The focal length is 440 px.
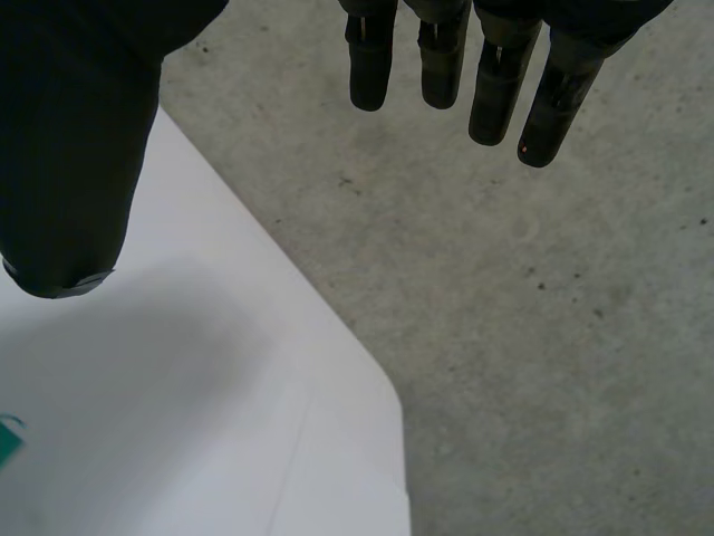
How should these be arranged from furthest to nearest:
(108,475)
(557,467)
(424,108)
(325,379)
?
(557,467)
(424,108)
(325,379)
(108,475)

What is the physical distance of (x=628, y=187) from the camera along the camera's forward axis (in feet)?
1.523

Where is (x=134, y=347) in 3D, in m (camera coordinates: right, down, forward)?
(-0.110, 0.042, 0.219)

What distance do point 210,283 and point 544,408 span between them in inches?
17.13

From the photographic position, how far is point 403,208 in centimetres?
48.9

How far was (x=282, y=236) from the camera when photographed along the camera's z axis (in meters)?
0.508

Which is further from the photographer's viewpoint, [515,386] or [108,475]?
[515,386]

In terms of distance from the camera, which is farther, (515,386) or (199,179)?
(515,386)

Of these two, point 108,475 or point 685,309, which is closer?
point 108,475

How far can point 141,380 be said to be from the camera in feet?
0.690

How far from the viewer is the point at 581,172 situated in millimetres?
464

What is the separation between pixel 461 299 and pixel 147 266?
0.350 m

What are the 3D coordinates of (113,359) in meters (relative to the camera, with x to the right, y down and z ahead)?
(-0.112, 0.044, 0.204)

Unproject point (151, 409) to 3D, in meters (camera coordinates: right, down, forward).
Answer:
(-0.094, 0.068, 0.204)

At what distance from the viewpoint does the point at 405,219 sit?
1.615 ft

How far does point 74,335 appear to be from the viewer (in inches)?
7.65

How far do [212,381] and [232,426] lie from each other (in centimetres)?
2.8

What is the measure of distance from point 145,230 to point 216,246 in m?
0.081

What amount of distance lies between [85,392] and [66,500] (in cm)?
4.4

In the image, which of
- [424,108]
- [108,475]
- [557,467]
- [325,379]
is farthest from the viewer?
[557,467]

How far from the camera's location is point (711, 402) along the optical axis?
0.519 meters

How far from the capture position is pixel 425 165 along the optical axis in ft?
1.561

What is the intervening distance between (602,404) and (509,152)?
1.076 ft
